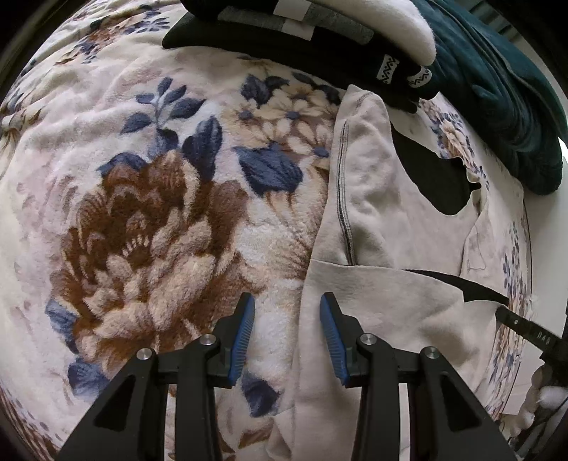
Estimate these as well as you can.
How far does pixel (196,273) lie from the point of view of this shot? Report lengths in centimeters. 11.2 cm
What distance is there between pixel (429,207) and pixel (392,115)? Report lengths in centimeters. 11.0 cm
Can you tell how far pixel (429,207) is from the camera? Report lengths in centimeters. 18.3 cm
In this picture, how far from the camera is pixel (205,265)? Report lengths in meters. 0.115 m
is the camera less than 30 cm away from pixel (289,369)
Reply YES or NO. YES
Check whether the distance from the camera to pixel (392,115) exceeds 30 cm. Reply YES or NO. NO
